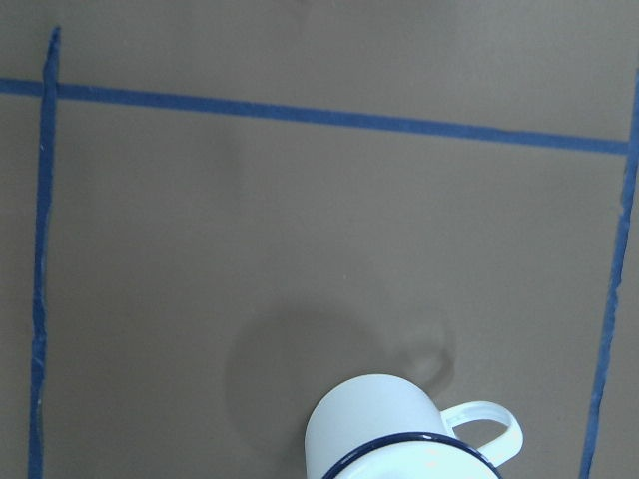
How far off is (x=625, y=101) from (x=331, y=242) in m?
0.229

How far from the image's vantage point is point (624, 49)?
32.0 cm

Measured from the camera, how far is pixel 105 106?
0.299m

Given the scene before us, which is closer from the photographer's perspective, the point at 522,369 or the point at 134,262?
the point at 134,262

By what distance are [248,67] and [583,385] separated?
0.331 meters

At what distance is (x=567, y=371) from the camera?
34.1cm

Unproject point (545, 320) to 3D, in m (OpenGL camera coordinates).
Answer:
(0.164, -0.058, -0.335)

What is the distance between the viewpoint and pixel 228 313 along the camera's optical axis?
0.317 meters

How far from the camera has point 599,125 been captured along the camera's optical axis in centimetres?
32.4

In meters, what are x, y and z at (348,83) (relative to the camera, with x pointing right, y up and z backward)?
(0.020, 0.105, -0.308)

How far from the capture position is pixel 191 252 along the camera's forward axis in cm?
31.2

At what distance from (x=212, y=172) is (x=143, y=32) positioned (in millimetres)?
98

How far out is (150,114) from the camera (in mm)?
301

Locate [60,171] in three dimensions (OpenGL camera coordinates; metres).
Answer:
(-0.168, 0.046, -0.300)

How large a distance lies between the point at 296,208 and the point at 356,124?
0.070 m

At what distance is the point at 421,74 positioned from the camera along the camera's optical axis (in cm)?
31.1

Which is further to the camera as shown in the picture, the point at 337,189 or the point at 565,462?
the point at 565,462

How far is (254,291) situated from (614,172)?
268 mm

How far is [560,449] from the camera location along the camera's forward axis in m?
0.347

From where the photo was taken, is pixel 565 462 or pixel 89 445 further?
pixel 565 462
